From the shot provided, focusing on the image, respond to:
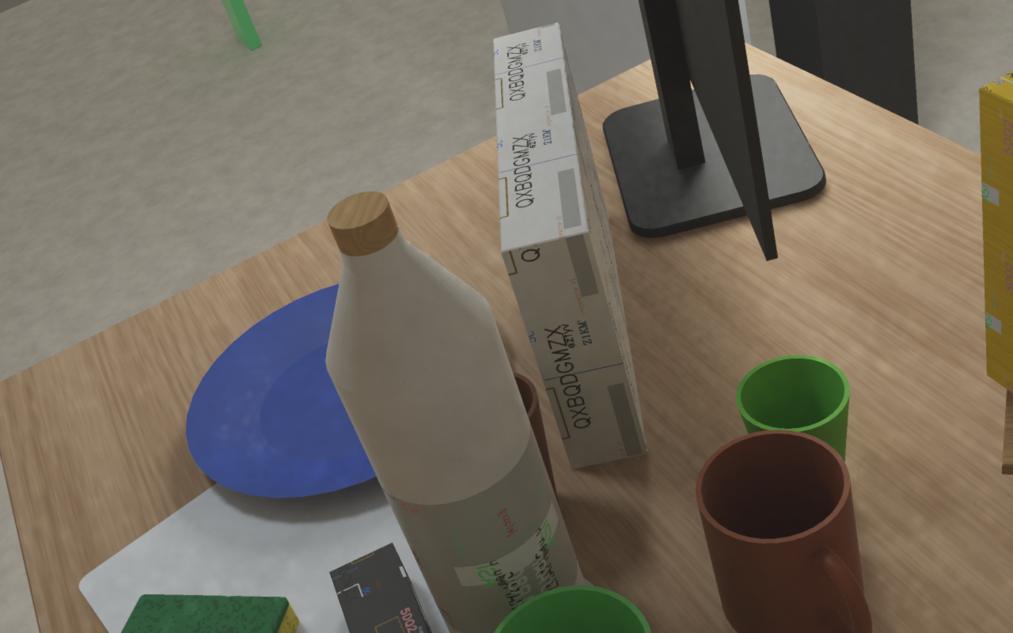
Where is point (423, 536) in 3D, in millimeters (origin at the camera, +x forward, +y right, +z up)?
(651, -44, -118)

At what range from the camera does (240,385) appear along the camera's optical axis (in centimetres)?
99.8

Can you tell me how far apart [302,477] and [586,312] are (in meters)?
0.266

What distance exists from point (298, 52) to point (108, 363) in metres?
2.695

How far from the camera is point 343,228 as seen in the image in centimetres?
55.8

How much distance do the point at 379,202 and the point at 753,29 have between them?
262.2cm

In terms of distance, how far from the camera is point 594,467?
33.02 inches

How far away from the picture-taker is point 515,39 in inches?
37.47

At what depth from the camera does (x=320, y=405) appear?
0.963 metres

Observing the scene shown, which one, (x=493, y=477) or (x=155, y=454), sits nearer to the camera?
(x=493, y=477)

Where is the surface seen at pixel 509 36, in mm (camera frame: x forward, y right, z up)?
(959, 2, 221)

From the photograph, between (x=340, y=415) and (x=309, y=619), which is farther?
(x=340, y=415)

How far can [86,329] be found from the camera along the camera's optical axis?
2.735m

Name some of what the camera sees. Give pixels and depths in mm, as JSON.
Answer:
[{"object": "bottle", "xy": [442, 423], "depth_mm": 594}, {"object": "box", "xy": [563, 250], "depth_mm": 729}]

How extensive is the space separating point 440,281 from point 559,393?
0.231 m

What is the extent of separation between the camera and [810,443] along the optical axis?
0.681 meters

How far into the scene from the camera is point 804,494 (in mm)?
713

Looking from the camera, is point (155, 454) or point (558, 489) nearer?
point (558, 489)
